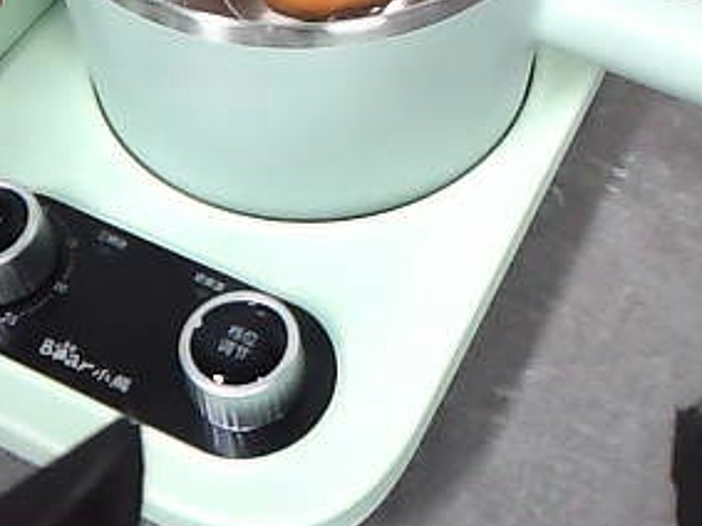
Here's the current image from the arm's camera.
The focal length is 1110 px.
1. What is the depth value of the spot at (80,105) (m)? Roughly is fine.
about 0.38 m
2. Could you estimate how far the spot at (127,286) is from the camera (m)? Roughly is fine.
about 0.34 m
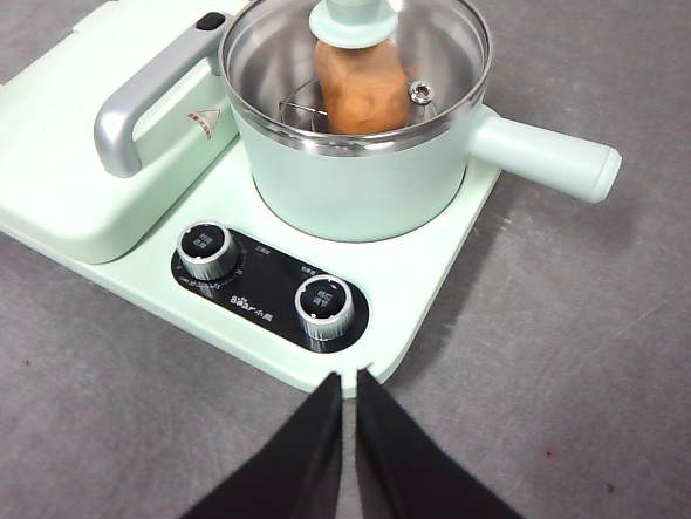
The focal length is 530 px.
3. What is the depth value of the spot at (212,259) (m)? Roughly is fine.
about 0.32 m
4. Could you estimate how far the spot at (205,154) is from the camera (m)? Roughly is fine.
about 0.37 m
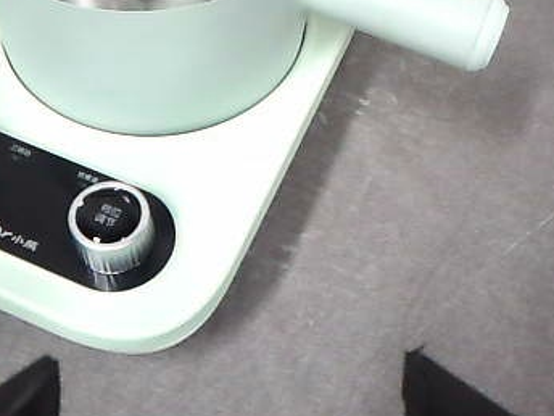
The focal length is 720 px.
5. What is the depth value of the spot at (463,255) (m)? Roughly is fine.
about 0.38 m
6. Could you estimate how far the spot at (100,52) is from the camera (m)? Roughly is fine.
about 0.28 m
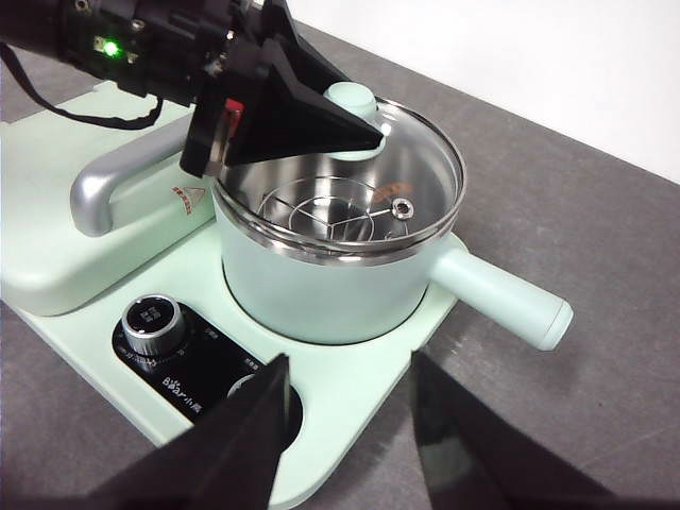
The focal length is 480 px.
7. What is the depth value of the spot at (584,85) (m)? Roughly is fine.
about 0.59 m
8. Could you estimate how far the spot at (119,180) is from the camera (m)? Roughly is fine.
about 0.29 m
